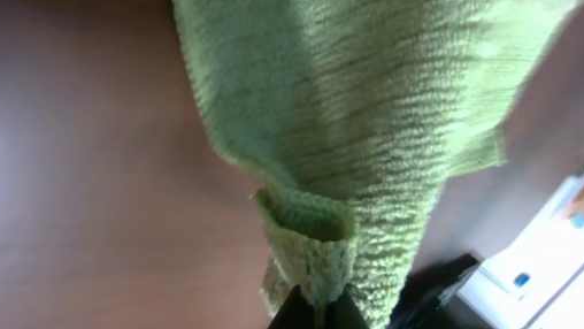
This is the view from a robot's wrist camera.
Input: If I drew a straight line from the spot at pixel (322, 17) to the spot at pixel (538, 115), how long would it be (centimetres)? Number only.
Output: 34.8
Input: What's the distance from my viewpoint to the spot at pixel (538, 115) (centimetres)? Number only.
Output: 36.1
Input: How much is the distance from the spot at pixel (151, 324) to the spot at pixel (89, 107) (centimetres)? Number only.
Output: 11.7
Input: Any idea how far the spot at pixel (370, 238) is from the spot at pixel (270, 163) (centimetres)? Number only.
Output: 4.1
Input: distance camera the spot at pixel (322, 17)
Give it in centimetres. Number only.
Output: 11.0
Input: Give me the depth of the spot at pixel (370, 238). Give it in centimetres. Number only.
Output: 12.1
